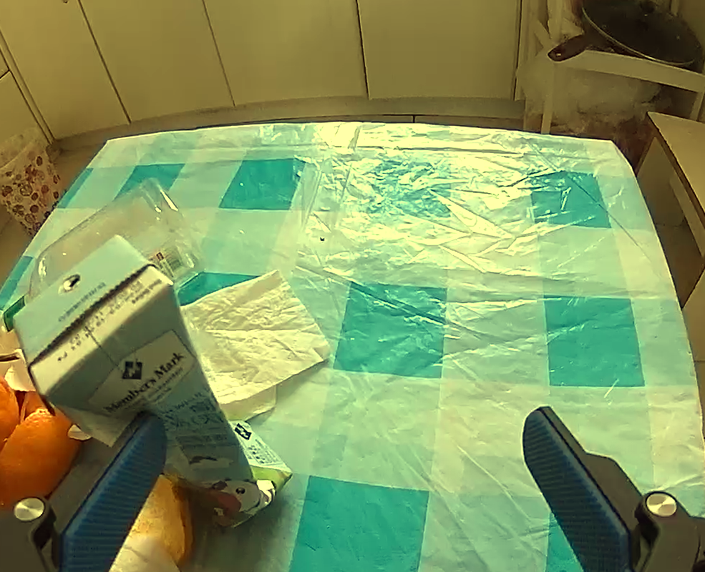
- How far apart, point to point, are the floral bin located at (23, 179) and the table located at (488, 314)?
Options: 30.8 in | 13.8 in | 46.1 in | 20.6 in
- 46.1 in
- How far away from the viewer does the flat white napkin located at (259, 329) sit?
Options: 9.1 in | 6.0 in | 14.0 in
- 9.1 in
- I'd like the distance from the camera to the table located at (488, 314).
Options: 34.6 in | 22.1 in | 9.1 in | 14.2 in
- 9.1 in
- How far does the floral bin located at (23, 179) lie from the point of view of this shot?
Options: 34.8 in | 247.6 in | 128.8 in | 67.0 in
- 34.8 in
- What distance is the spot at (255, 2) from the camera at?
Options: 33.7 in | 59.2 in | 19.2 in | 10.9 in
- 33.7 in
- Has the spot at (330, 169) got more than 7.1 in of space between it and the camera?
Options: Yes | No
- Yes
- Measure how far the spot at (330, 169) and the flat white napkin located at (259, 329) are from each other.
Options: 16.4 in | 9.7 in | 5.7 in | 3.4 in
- 5.7 in
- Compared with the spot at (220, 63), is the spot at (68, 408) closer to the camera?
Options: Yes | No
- Yes
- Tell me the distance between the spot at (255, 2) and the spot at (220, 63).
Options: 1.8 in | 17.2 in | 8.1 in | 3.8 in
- 8.1 in
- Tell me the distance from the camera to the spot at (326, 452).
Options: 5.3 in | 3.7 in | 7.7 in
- 7.7 in
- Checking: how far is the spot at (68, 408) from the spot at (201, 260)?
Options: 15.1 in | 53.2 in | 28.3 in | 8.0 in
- 8.0 in
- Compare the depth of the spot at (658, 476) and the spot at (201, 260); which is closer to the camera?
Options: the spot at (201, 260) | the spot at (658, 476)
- the spot at (658, 476)
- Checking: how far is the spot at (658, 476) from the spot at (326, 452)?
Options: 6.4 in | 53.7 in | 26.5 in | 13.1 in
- 6.4 in
